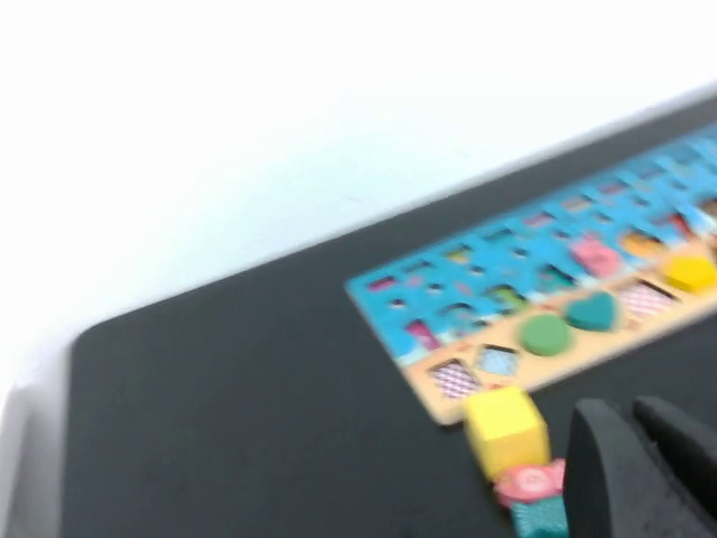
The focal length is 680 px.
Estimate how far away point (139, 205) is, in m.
0.603
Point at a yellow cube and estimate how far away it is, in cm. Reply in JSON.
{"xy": [504, 426], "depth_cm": 38.8}
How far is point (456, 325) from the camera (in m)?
0.515
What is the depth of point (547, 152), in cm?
70.6
